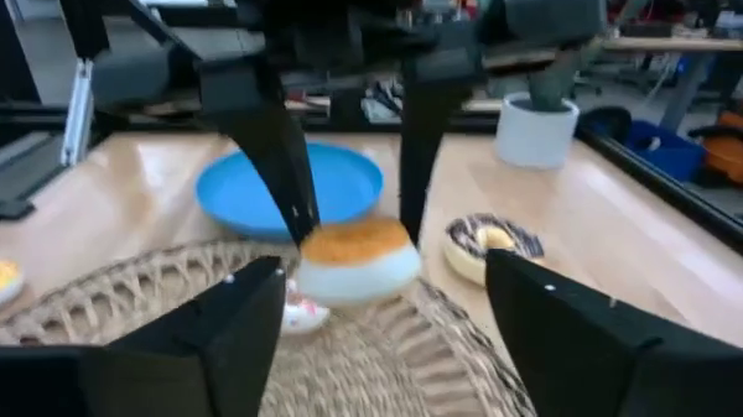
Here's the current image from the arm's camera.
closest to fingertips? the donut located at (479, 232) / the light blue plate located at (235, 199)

donut

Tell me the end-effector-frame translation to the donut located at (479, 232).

right by 0.100 m, down by 0.092 m and forward by 0.222 m

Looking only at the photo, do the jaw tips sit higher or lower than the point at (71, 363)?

higher

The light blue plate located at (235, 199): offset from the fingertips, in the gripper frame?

left by 0.133 m, down by 0.093 m and forward by 0.302 m

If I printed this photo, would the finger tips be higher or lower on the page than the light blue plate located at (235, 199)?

lower

